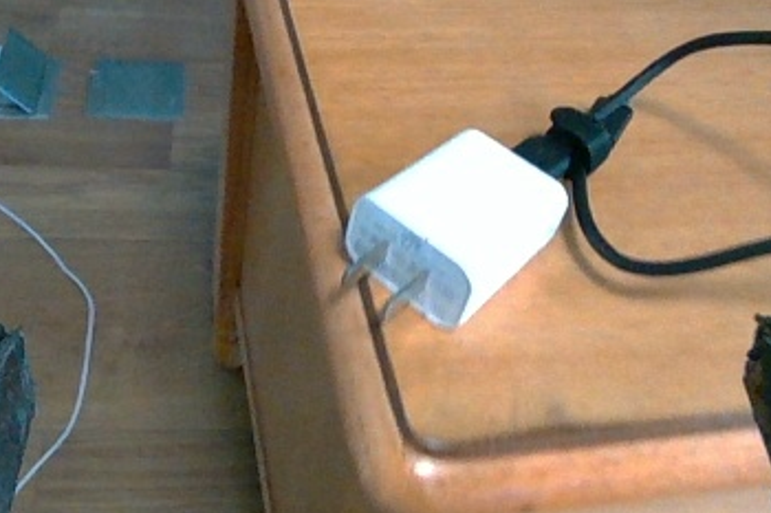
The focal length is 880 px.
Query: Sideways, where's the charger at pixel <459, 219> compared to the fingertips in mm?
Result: Roughly 34mm right for the charger at pixel <459, 219>.
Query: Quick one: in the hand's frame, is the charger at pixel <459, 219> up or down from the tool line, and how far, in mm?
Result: You'd move 50mm down.
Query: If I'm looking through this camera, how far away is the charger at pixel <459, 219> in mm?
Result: Roughly 225mm from the viewpoint.
